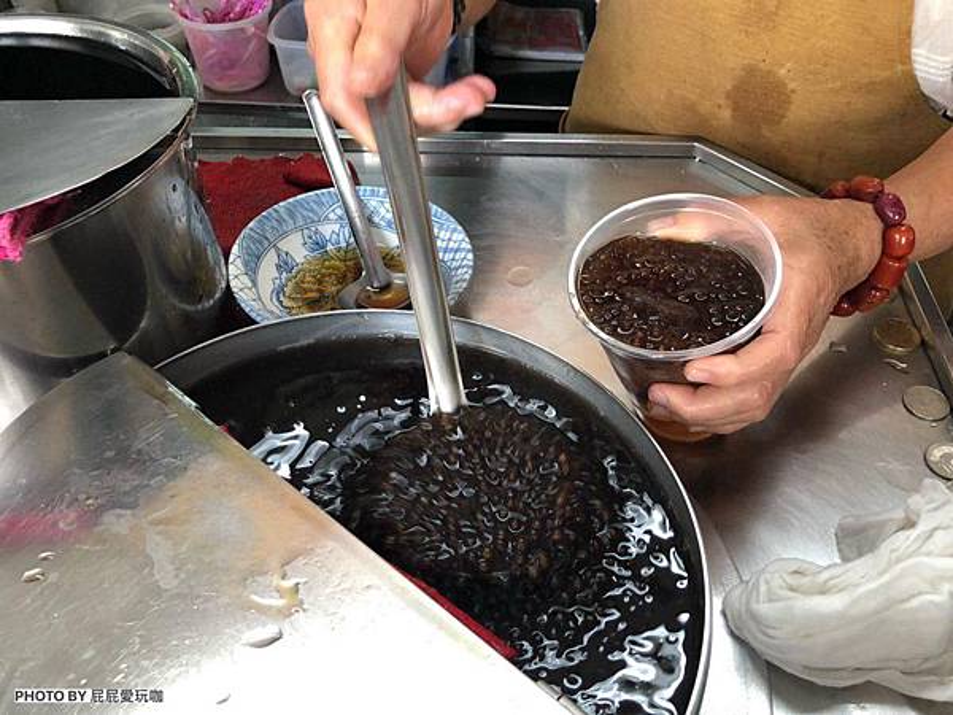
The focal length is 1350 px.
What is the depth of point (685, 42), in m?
0.805
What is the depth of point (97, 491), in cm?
53.4
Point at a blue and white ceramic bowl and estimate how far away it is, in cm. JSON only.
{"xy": [321, 234], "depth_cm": 75.4}
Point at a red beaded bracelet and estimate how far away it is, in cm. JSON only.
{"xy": [890, 248], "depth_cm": 70.2}
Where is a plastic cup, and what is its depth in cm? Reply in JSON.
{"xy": [686, 229], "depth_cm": 66.3}
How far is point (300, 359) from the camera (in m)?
0.634
